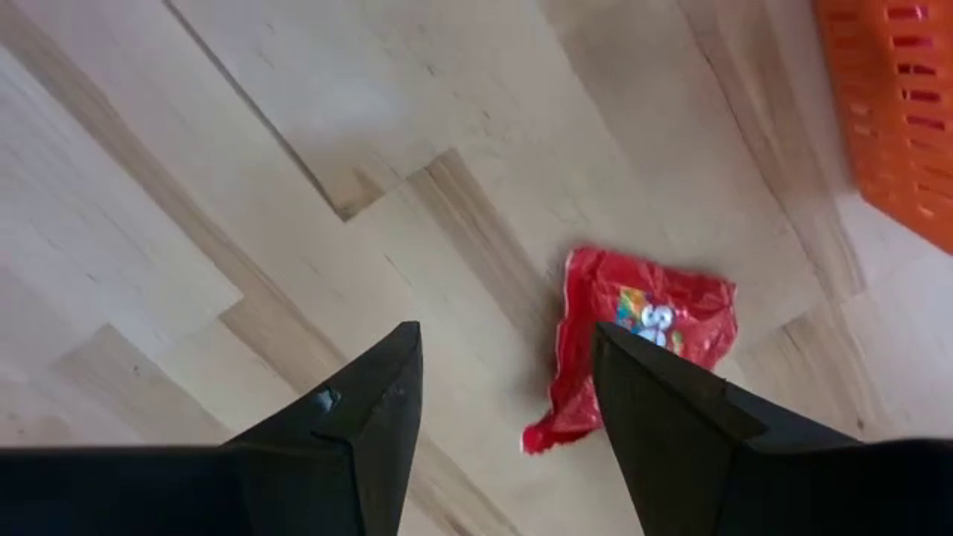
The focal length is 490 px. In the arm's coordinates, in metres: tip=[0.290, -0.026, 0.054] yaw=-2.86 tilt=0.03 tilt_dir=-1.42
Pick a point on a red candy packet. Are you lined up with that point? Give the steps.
Red candy packet: pixel (694, 310)
Where the gripper would land: (503, 261)
Error right in the image ≈ 0.068 m
Error up in the image ≈ -0.017 m
Image right, in the arm's axes = (cos(yaw), sin(yaw)) = (cos(-2.86), sin(-2.86)) = (-0.961, -0.278)
Image up, in the arm's axes = (-sin(yaw), cos(yaw)) = (0.278, -0.961)
Move = error right × image right + error up × image up = 0.068 × (-0.961, -0.278) + (-0.017) × (0.278, -0.961) = (-0.070, -0.003) m
Goal = tip + move = (0.290, -0.026) + (-0.070, -0.003) = (0.220, -0.029) m
Length of the move = √((-0.070)² + (-0.003)²) = 0.070 m
Lined up (within 0.02 m)? 0.070 ≥ 0.02, so no
